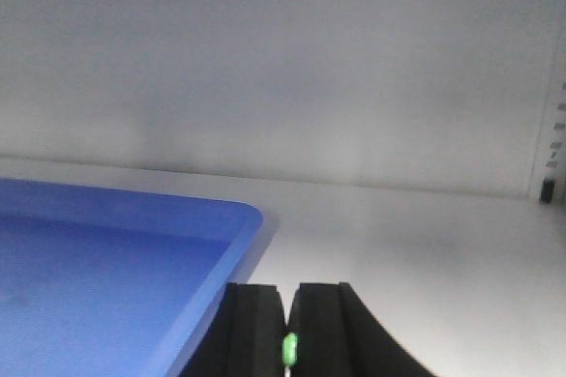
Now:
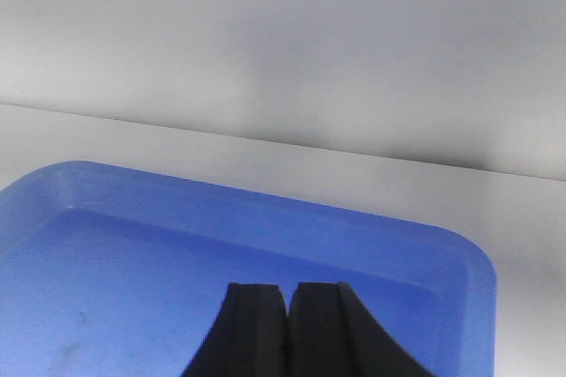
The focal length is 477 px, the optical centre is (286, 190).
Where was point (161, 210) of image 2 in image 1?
[56, 207]
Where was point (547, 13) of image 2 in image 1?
[319, 71]
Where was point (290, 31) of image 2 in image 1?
[163, 87]
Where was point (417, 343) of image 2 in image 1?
[212, 268]
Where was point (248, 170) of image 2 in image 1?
[133, 187]
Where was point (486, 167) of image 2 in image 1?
[306, 179]
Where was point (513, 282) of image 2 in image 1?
[291, 238]
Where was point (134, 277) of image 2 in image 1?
[29, 247]
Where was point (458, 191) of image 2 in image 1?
[280, 193]
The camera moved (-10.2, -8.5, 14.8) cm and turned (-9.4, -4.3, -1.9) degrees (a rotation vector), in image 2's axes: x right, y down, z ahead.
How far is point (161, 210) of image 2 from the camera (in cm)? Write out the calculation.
Match in image 1: (56, 207)
Lens distortion: small
Corrected for the turn = (56, 207) rotated by (9.4, 4.3, 1.9) degrees = (98, 122)
Disparity in y = 122 - 210 = -88 px
Pixels from centre = 122 - 190 = -68 px
Depth = (focal length * move down - pixels from centre * move ahead) / disparity = (477 * (-8.5) - (-68) * 14.8) / (-88) = (-4054.5 - (-1006.4)) / (-88) = -3048.1 / (-88) = 34.6 cm
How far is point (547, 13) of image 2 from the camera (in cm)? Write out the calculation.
Match in image 1: (319, 71)
Lens distortion: small
Corrected for the turn = (319, 71) rotated by (9.4, 4.3, 1.9) degrees = (364, -16)
Disparity in x = 364 - 547 = -183 px
Pixels from centre = 364 - 286 = 78 px
Depth = (focal length * move right - pixels from centre * move ahead) / disparity = (477 * (-10.2) - 78 * 14.8) / (-183) = (-4865.4 - 1154.4) / (-183) = -6019.8 / (-183) = 32.9 cm
